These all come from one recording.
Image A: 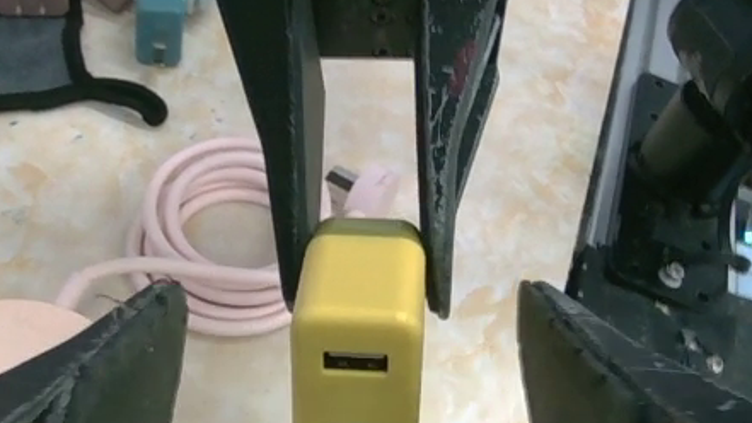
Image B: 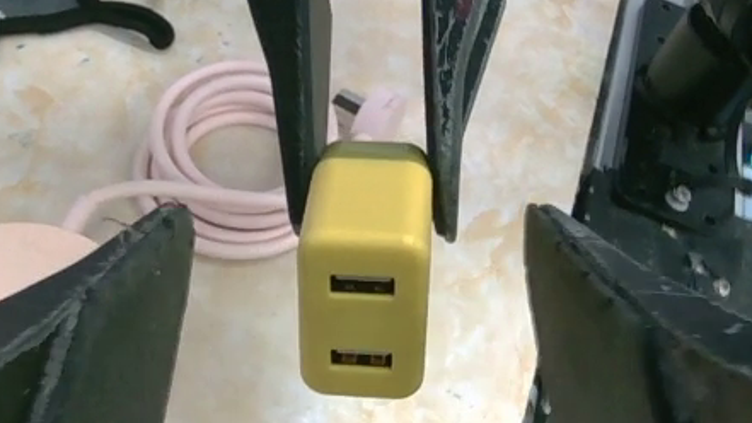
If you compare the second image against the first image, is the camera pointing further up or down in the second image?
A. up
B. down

B. down

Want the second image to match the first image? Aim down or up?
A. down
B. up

B. up

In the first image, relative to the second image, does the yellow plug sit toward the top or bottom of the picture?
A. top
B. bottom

B. bottom

